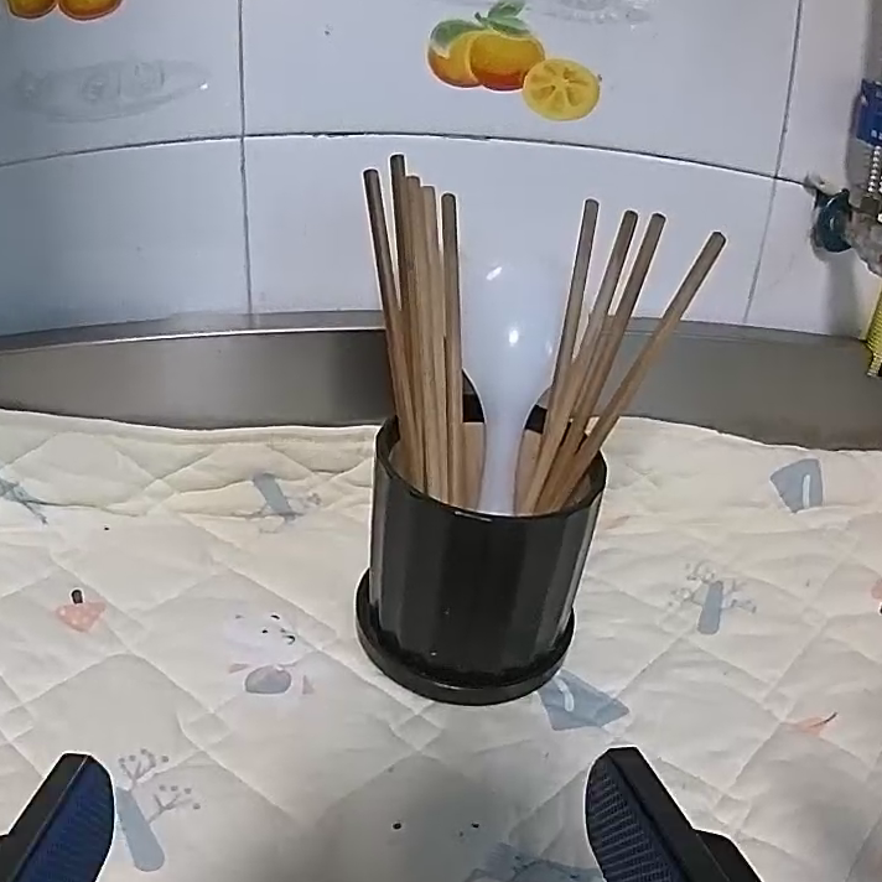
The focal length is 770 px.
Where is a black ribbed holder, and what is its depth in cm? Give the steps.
Pixel: (465, 596)
Edges: (370, 553), (577, 588)
Size in the image = √((577 - 370)² + (588 - 553)²) = 210 px
True size ≈ 9.5 cm
Depth = focal length × true size / size in the image = 770 × 9.5 / 210 = 34.8 cm
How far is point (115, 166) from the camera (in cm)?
37.0
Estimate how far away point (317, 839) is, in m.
0.304
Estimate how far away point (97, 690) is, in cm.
36.1
